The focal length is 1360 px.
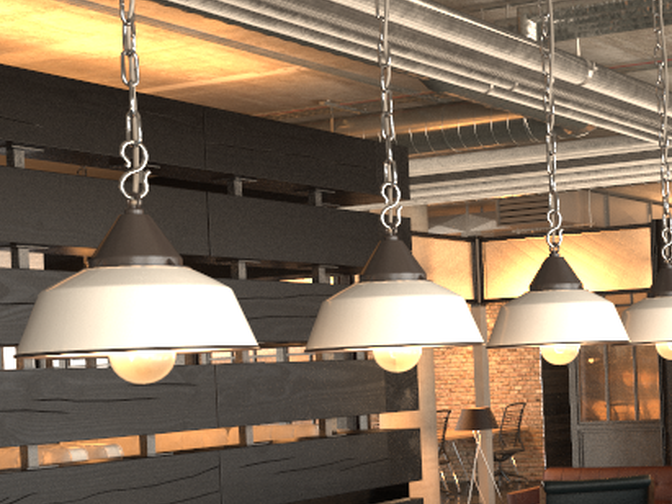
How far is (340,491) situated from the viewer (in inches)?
280

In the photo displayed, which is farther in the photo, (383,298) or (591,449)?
(591,449)

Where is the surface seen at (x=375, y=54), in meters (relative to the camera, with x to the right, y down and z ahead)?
(0.17, -0.75, 5.51)

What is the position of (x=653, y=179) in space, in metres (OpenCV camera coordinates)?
(2.06, -0.51, 9.00)

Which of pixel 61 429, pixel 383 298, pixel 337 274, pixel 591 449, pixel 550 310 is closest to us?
pixel 383 298

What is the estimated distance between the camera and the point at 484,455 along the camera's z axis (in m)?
12.7

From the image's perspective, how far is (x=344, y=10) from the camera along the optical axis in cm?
487

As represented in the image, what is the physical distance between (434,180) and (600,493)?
2.24 metres

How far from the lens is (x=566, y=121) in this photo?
7076mm

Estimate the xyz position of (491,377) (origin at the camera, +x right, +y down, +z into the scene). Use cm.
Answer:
(202, 165, 1839)

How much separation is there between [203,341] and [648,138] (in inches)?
216

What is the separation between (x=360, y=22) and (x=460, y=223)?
28.6 feet

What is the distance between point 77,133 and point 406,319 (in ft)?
11.7

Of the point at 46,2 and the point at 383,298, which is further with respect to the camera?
the point at 46,2

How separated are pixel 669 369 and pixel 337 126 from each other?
183 inches

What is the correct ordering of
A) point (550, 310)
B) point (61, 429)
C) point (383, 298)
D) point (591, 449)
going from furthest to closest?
point (591, 449) > point (61, 429) > point (550, 310) > point (383, 298)

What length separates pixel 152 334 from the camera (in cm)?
222

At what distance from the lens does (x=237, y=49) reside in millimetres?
7118

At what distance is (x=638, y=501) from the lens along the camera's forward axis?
8423mm

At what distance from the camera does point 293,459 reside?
6863 mm

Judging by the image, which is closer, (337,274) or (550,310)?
(550,310)

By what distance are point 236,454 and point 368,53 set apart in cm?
209

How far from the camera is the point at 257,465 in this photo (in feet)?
21.9
